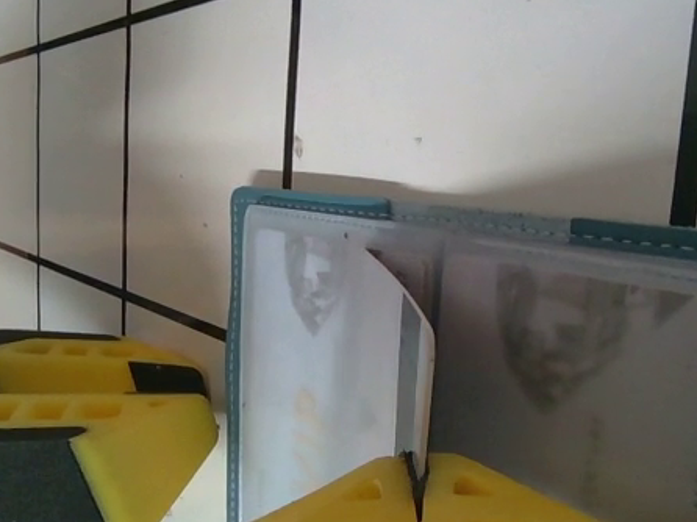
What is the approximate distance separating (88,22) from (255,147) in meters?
0.132

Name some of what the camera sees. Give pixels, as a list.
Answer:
- clear pocket [305,353]

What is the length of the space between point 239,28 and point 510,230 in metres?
0.106

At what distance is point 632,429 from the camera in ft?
0.294

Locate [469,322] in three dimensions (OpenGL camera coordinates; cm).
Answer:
(2.2, -1.1, -11.3)

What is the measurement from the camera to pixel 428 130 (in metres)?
0.126

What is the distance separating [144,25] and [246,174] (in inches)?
3.24

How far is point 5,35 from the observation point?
34.1cm

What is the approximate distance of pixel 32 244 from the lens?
0.321 metres

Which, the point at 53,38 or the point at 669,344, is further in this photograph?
the point at 53,38

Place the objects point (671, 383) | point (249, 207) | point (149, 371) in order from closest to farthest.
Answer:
point (671, 383) → point (249, 207) → point (149, 371)

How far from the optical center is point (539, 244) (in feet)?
0.338

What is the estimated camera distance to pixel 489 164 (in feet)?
0.377

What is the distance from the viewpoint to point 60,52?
28.2 centimetres

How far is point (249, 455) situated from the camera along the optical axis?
16.7 centimetres

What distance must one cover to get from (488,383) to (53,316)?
252 millimetres

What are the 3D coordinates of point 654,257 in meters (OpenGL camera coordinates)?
(0.046, 0.001, -0.089)

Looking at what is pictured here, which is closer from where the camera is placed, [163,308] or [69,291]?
[163,308]
